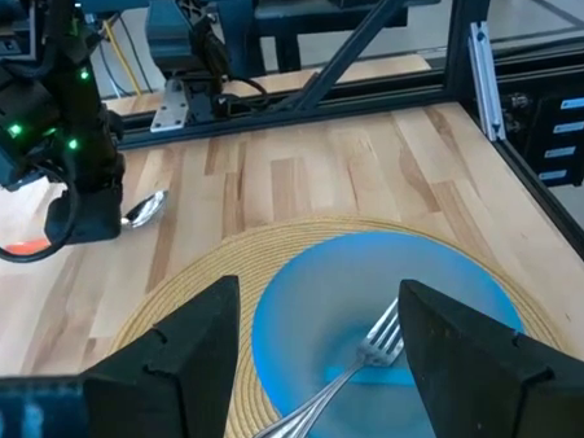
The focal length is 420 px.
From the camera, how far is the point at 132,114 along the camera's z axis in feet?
2.15

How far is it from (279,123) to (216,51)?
0.13 m

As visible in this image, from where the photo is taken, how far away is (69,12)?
1.007 feet

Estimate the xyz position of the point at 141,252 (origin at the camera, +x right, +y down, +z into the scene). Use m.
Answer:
(-0.161, 0.035, 0.446)

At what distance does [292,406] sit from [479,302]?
0.14m

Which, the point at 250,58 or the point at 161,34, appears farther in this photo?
the point at 250,58

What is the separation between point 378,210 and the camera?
0.45 metres

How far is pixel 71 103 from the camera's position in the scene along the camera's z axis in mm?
335

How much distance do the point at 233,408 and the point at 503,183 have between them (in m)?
0.36

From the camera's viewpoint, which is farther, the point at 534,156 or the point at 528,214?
the point at 534,156

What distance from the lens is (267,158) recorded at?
549 mm

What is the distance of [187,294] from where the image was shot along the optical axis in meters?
0.39

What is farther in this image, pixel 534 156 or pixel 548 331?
pixel 534 156

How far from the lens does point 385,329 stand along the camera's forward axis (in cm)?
33.2

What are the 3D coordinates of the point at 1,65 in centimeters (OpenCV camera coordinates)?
(-20.7, -10.9, 29.3)

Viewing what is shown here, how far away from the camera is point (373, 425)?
28.6 centimetres

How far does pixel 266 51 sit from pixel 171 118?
412mm
